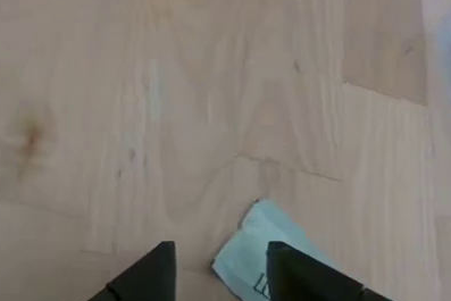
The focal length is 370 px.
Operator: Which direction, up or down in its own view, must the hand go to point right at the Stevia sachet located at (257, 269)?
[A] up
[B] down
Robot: [B]
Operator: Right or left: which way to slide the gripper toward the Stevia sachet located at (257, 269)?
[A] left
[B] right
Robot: [B]
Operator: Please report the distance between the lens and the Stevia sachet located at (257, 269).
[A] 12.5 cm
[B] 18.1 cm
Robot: [A]
